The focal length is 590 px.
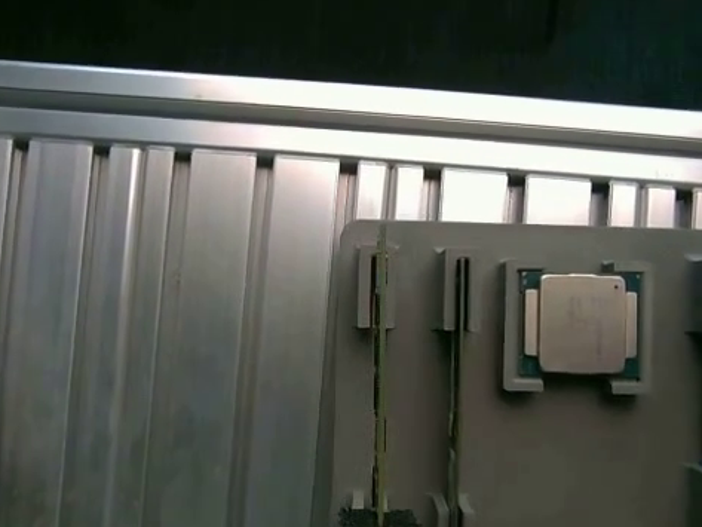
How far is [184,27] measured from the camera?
3.859ft

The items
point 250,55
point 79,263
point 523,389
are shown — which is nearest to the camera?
point 523,389

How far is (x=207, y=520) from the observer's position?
10.39 inches

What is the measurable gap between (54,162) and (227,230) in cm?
9.1

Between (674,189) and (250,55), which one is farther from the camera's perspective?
(250,55)

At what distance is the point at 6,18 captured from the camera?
1.18m

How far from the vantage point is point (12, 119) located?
28.5 cm

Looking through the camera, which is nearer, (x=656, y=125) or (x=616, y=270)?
(x=616, y=270)

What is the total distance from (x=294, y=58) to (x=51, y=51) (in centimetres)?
47.8

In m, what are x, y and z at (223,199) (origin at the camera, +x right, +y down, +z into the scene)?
(-0.061, -0.030, 0.281)

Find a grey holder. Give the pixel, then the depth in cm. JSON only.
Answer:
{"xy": [530, 457], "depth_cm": 25.7}

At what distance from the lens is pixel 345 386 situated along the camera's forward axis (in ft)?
0.87

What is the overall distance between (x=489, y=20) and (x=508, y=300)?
3.540 ft

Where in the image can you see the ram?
(382,371)

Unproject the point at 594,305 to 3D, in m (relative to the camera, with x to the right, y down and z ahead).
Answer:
(0.105, 0.018, 0.251)

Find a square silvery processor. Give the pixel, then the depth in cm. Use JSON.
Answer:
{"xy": [584, 321], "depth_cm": 25.0}

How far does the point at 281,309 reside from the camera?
27.5 centimetres

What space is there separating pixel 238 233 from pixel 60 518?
0.16m

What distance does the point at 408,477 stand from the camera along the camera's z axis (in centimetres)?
25.6

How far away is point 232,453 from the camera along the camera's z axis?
26.7 centimetres
